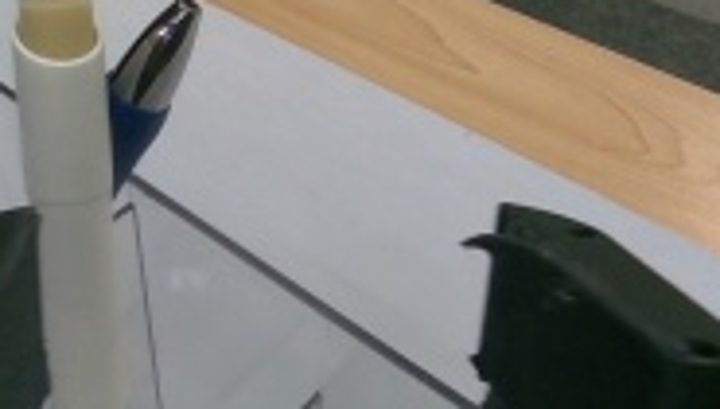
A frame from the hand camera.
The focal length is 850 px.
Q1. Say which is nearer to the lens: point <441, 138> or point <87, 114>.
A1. Point <87, 114>.

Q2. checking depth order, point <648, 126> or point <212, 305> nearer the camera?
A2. Point <212, 305>.

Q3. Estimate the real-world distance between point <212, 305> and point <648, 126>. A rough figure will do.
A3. Approx. 0.24m.

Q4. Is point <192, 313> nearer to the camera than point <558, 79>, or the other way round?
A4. Point <192, 313>.

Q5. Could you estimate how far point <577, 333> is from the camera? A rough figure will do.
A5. Approx. 0.08m.

